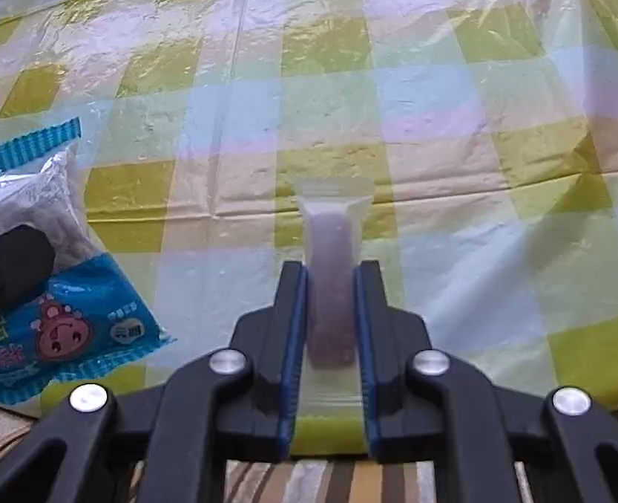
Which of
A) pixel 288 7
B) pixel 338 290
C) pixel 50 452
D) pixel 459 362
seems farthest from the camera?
pixel 288 7

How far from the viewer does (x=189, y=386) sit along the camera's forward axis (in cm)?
7.8

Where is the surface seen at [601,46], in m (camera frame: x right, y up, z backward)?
(0.190, 0.124, -0.229)

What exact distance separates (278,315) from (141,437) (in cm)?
4.1

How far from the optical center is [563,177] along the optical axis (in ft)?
0.651

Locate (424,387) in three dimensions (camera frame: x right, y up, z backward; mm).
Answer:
(20, -25, -79)

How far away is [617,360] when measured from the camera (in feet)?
0.519

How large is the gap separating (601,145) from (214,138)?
21.1 centimetres

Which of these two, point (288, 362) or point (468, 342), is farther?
point (468, 342)

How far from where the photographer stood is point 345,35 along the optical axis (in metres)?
0.266

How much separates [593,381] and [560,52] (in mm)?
196

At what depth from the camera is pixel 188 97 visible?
25.8cm

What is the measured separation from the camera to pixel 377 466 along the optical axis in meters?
0.155

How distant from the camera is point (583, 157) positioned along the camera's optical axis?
0.658ft

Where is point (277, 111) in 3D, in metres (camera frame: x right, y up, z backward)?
(-0.018, 0.076, -0.243)

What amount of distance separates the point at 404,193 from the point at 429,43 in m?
0.114

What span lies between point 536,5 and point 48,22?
0.416 meters

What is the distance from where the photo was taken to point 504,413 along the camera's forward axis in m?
0.074

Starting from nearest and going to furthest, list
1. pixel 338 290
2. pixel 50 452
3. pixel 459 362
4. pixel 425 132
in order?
pixel 50 452 → pixel 459 362 → pixel 338 290 → pixel 425 132

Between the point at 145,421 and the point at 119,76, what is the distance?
0.269 meters

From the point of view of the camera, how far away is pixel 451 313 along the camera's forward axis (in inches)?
7.16

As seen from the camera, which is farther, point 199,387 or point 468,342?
point 468,342

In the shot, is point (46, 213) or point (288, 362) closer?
point (288, 362)
